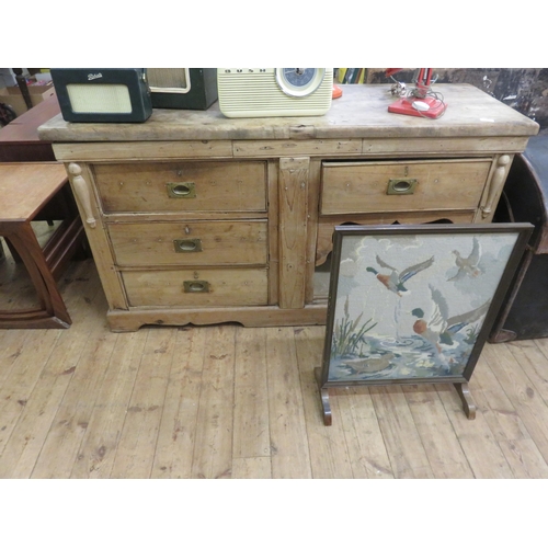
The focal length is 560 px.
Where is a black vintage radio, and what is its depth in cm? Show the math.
Location: (102, 94)
Endpoints: (55, 90), (150, 99)
Size in the image = √((150 − 55)² + (99 − 90)²) = 95 px
Actual size ≈ 25.9 cm
Distance = focal length × actual size / size in the image = 560 × 25.9 / 95 = 152.7 cm
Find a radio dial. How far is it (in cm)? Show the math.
Location: (299, 80)
Endpoints: (276, 81), (322, 79)
Size in the image = √((322 − 276)² + (81 − 79)²) = 46 px
Actual size ≈ 12.5 cm
Distance = focal length × actual size / size in the image = 560 × 12.5 / 46 = 152.2 cm
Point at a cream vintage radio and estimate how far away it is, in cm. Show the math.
Location: (274, 91)
Endpoints: (218, 92), (332, 91)
Size in the image = √((332 − 218)² + (92 − 91)²) = 114 px
Actual size ≈ 31.4 cm
Distance = focal length × actual size / size in the image = 560 × 31.4 / 114 = 154.2 cm
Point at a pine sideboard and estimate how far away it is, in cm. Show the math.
Location: (271, 198)
Endpoints: (87, 233), (534, 133)
Size in the image = √((534 − 87)² + (233 − 133)²) = 458 px
Actual size ≈ 135.6 cm
Distance = focal length × actual size / size in the image = 560 × 135.6 / 458 = 165.8 cm
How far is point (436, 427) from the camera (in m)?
1.644
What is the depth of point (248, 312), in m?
1.942
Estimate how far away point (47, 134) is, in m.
1.540
